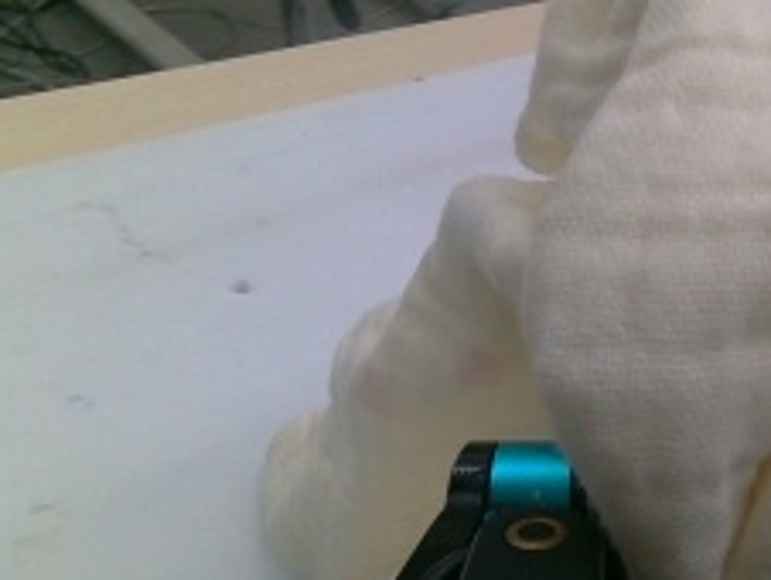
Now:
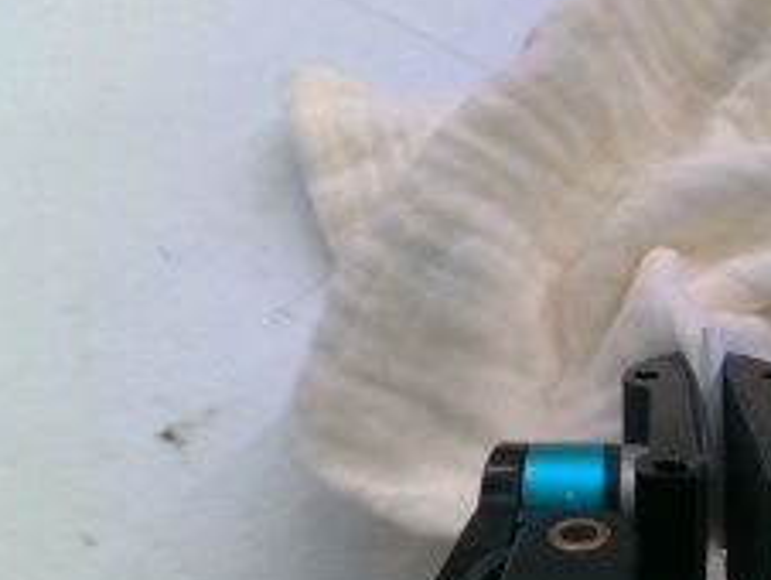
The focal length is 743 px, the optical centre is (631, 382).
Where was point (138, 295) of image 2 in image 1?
hidden
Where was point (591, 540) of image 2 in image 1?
on the gripper
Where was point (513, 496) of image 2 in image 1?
on the gripper
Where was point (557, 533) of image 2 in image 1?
on the gripper
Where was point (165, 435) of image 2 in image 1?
out of view
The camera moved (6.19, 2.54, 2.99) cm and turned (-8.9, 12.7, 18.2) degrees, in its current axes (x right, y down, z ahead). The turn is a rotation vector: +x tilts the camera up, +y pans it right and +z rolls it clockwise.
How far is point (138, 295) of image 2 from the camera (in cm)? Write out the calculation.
Same point in image 1: hidden, so can't triangulate
Depth by eye ≈ 19.1 cm
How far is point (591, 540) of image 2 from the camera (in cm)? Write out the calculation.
Same point in image 1: it moves with the camera, so can't triangulate
Depth by eye ≈ 7.4 cm
